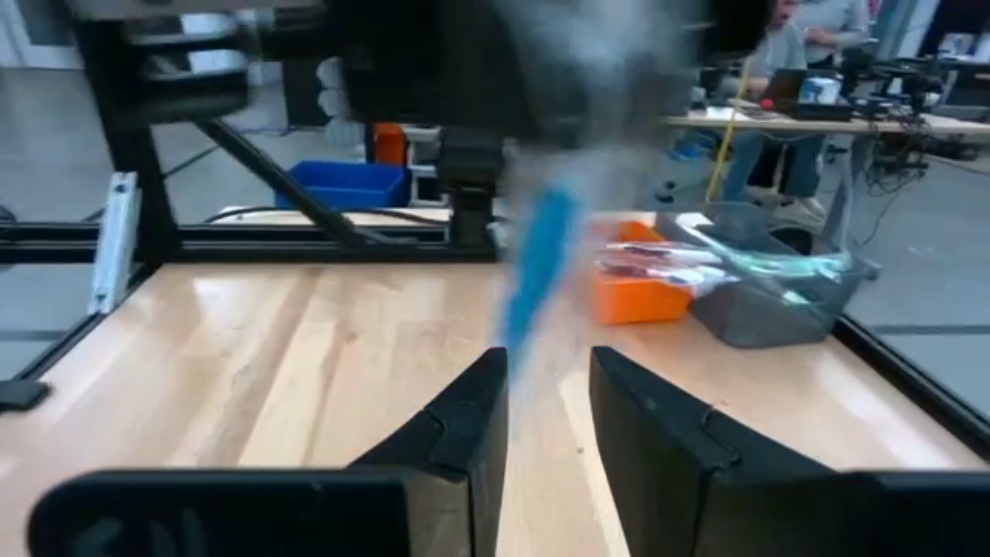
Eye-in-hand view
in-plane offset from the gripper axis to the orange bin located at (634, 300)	0.123m right, 0.134m down
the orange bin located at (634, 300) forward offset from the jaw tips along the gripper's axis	0.354m
